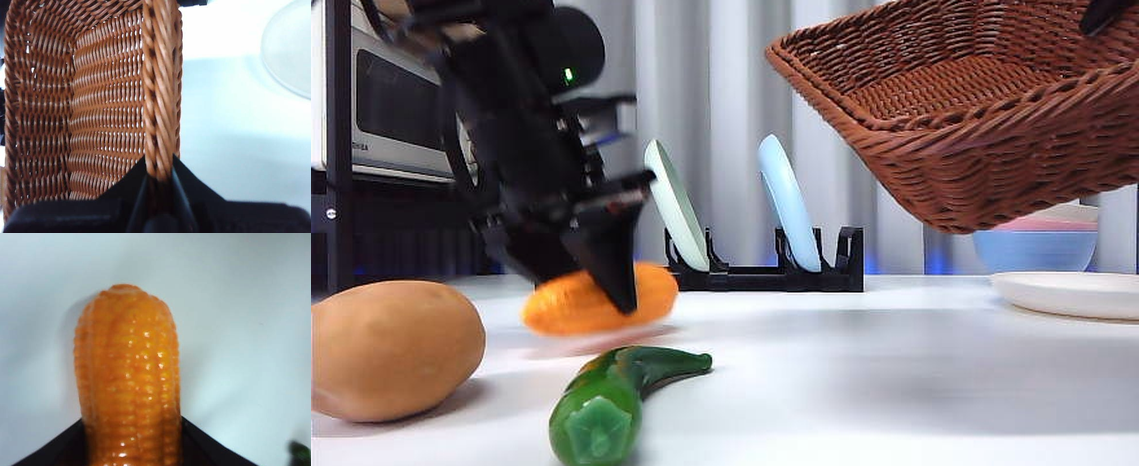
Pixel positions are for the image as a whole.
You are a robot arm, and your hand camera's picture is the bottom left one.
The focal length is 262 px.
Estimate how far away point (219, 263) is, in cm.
17.4
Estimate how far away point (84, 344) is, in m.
0.109
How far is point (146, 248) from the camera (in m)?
0.167
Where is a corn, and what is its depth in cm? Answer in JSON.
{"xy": [128, 406], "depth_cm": 10.1}
